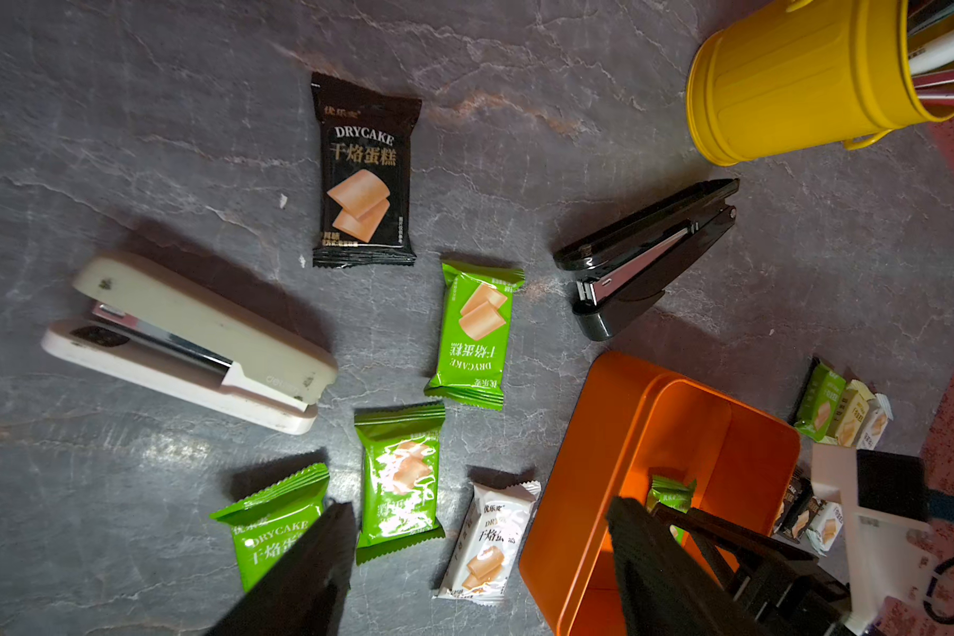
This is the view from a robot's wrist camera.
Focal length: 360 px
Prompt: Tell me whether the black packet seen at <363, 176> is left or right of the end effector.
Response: Left

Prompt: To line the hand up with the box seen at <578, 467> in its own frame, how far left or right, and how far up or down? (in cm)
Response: Right: 6.6cm, down: 11.4cm

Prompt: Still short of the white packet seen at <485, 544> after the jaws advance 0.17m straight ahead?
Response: No

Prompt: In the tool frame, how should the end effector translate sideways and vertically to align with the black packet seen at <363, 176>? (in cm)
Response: Left: 6.0cm, up: 6.5cm

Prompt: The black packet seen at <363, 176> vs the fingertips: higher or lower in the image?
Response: Higher

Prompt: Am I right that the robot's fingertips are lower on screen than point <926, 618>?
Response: No

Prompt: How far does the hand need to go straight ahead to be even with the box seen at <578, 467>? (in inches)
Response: Approx. 4.6in

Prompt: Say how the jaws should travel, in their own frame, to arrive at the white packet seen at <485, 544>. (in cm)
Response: Right: 0.1cm, down: 15.0cm, forward: 8.8cm

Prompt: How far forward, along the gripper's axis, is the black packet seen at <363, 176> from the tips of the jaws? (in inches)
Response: Approx. 5.0in

